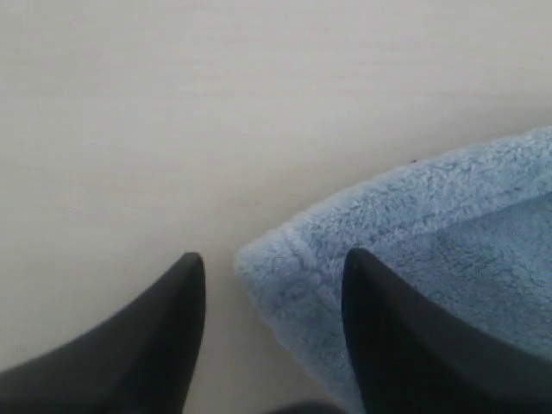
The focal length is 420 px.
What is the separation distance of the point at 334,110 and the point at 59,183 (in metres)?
0.09

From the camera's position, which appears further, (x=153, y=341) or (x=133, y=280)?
(x=133, y=280)

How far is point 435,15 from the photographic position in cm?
15.2

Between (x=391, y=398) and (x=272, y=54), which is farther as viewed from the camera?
(x=272, y=54)

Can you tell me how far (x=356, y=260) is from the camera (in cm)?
10.8

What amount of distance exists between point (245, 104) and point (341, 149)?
0.04m

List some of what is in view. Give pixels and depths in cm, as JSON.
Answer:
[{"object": "desk", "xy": [130, 130], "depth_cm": 13.9}, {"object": "towel", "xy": [431, 223], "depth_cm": 13.3}]

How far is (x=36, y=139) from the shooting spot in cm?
13.6

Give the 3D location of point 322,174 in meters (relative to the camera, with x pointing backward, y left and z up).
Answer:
(-0.144, -0.016, 0.004)

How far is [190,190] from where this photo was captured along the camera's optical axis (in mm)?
139

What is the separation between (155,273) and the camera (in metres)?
0.14

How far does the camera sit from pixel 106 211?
13.6 centimetres

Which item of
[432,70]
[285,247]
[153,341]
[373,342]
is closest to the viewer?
[153,341]

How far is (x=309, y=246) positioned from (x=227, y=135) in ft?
0.15

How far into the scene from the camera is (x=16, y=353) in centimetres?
13.0

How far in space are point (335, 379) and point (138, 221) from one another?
0.08 meters

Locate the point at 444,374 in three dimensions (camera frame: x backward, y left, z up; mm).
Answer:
(-60, -24, -26)

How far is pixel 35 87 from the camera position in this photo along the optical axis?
0.449ft
